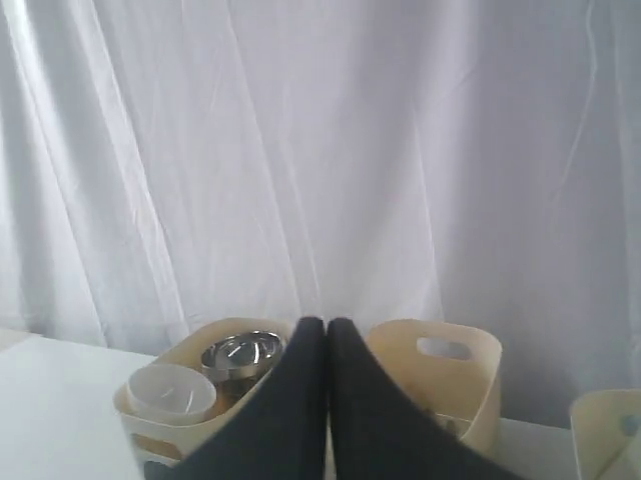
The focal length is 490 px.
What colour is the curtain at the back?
White or pale grey
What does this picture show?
Cream-coloured bins stand on a white table in front of a pale curtain, one of them holding a metal bowl and a translucent container, with a dark gripper in the foreground.
Checking: how far is the circle bin seen at column 168, row 437 from my camera right now (mm)?
Maybe 568 millimeters.
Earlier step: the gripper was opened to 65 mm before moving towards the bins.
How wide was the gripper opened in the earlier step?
The gripper was opened to 65 mm.
